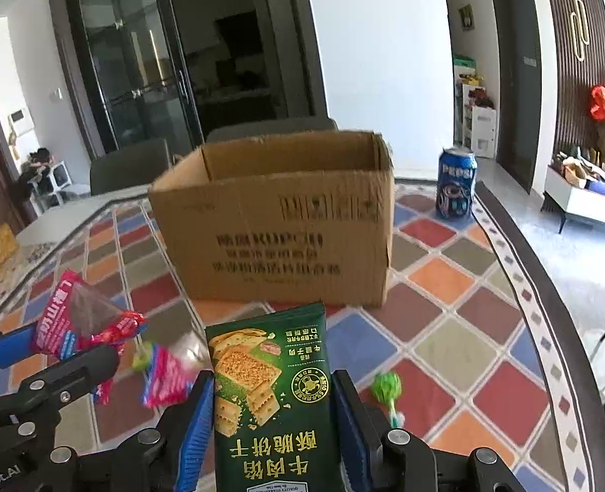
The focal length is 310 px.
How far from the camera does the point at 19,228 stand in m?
1.652

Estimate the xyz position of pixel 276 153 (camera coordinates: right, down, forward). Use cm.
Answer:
(-3.1, -11.8, 38.3)

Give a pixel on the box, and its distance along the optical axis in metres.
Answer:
(284, 230), 0.278 metres

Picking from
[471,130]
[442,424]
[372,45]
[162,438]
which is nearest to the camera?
[162,438]

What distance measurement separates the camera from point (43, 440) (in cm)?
5.5

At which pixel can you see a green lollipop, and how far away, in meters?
(387, 388), 0.216 meters

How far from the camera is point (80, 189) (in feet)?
5.690

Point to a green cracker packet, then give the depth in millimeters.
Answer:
(274, 406), 96 millimeters

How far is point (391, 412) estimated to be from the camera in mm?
206

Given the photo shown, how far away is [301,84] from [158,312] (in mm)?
1460

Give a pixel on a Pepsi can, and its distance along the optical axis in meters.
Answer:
[457, 182], 0.423 meters

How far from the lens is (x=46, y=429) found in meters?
0.060

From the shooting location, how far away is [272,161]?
0.389m

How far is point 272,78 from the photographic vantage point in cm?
154.5

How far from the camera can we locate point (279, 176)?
0.248m

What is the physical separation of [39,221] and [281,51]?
1.377 m

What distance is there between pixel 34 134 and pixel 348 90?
7.294 ft

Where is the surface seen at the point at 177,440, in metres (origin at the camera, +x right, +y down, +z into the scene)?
(-0.033, 0.050, 0.065)

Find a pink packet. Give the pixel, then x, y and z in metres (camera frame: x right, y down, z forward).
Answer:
(166, 376), at (-0.112, 0.105, 0.220)

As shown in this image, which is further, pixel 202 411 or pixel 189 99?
pixel 189 99

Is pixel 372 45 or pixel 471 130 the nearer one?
pixel 372 45

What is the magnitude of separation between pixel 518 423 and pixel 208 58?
13.062 ft
